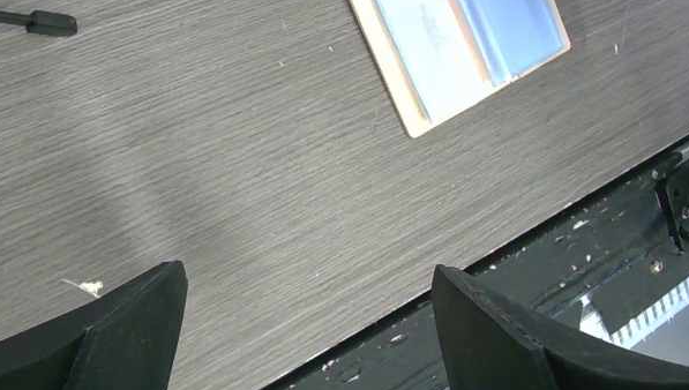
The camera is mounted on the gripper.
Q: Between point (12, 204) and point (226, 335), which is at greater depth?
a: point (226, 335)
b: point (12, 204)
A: a
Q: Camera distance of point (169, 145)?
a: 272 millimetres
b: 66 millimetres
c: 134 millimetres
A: a
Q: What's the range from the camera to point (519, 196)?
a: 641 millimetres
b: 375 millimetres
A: b
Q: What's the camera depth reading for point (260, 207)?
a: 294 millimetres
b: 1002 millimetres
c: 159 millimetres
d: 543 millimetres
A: a
